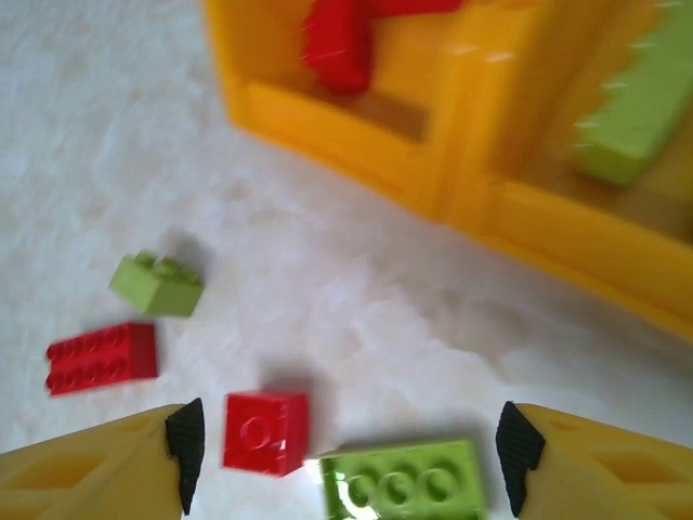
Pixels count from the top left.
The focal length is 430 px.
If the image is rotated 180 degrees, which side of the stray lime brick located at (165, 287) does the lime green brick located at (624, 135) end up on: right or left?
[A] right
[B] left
B
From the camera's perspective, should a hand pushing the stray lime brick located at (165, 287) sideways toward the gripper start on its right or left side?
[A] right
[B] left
B
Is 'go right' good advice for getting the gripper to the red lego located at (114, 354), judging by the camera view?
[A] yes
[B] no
B
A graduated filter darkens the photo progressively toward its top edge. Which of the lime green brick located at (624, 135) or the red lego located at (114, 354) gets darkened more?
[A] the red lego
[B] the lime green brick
B
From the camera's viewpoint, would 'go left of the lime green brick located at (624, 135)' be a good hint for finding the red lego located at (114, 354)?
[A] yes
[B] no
A
